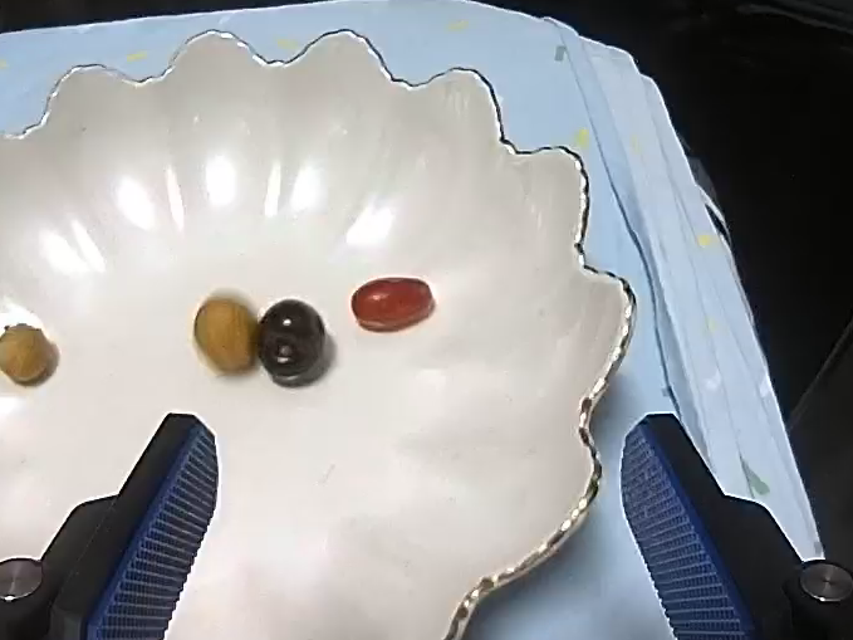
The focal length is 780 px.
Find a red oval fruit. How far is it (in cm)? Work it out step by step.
Pixel: (397, 301)
Opposite edges: (351, 304), (432, 304)
Apparent size = 432 − 351 = 81 px
Actual size ≈ 3.1 cm
Depth = focal length × actual size / apparent size = 780 × 3.1 / 81 = 29.9 cm
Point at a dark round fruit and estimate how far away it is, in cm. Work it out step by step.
Pixel: (293, 346)
Opposite edges: (278, 302), (304, 382)
Apparent size = √((304 − 278)² + (382 − 302)²) = 84 px
Actual size ≈ 3.0 cm
Depth = focal length × actual size / apparent size = 780 × 3.0 / 84 = 27.9 cm
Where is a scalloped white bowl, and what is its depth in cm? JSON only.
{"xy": [383, 493], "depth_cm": 24.5}
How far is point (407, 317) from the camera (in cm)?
29.0
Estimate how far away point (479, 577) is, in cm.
18.3
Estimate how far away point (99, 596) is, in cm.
7.2
